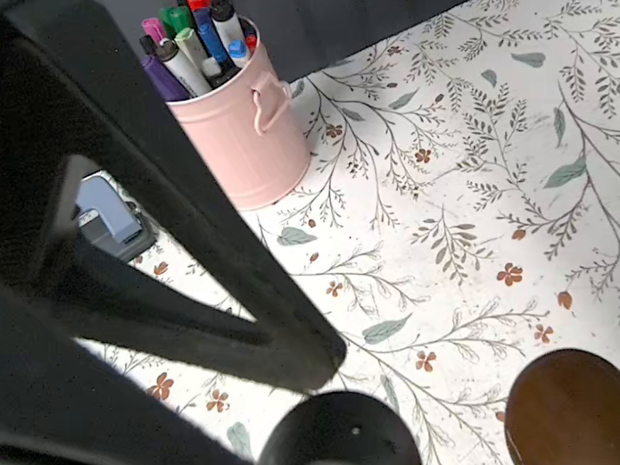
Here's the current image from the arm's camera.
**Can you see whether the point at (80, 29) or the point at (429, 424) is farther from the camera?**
The point at (429, 424).

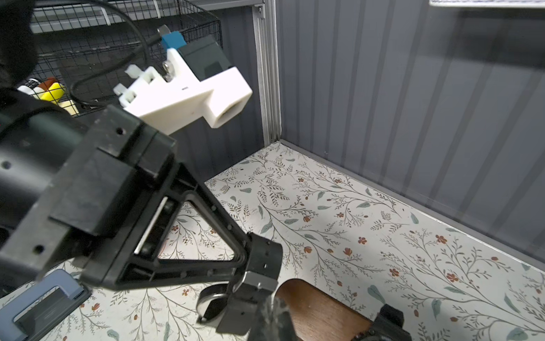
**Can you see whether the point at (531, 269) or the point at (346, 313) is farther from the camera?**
The point at (531, 269).

